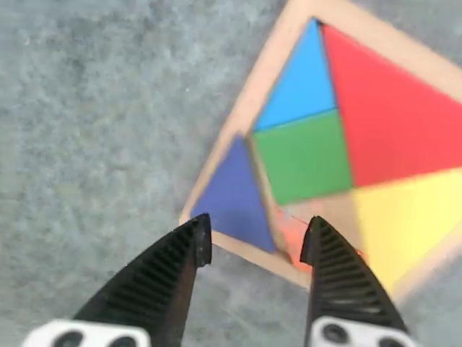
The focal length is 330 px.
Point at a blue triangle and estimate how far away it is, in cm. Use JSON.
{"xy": [302, 93], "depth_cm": 13.9}
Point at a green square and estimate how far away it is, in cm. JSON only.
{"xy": [302, 153], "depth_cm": 15.2}
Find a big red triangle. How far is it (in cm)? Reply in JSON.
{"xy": [403, 126], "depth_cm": 14.3}
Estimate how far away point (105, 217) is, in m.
0.183
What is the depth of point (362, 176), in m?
0.155
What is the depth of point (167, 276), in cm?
9.6
